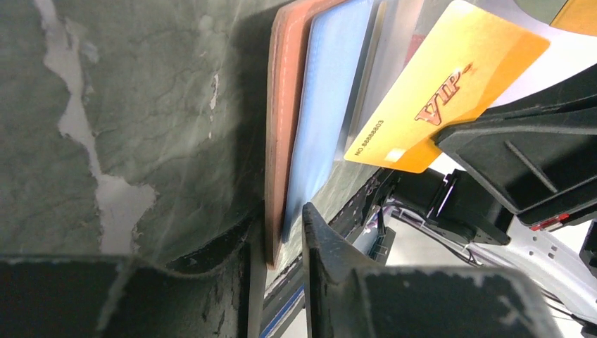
> Compute the depth of the blue card at (324,105) in camera coordinates. Answer in a sentence.
The camera sees the blue card at (324,105) at a depth of 4.8in.
> Judging from the image, how far is the blue card at (324,105) from the yellow card at (444,92)? Answer in a sentence.
The estimated distance from the yellow card at (444,92) to the blue card at (324,105) is 2.4in.
> Check whether the distance from the camera to the yellow card at (444,92) exceeds 11in.
No.
> How much is the distance from the surface at (300,300) to the surface at (68,229)? Answer in a sentence.
From the surface at (300,300) to the surface at (68,229) it is 10.6in.
> How much is the distance from the surface at (362,36) to the surface at (442,218)? Answer in a sentence.
The direct distance between the surface at (362,36) and the surface at (442,218) works out to 13.1in.
> Range to the surface at (158,136)? Answer in a sentence.
From the lens, the surface at (158,136) is about 3.2in away.
> What depth does the camera see the surface at (112,288) at? Answer in a sentence.
Seen from the camera, the surface at (112,288) lies at a depth of 1.3in.
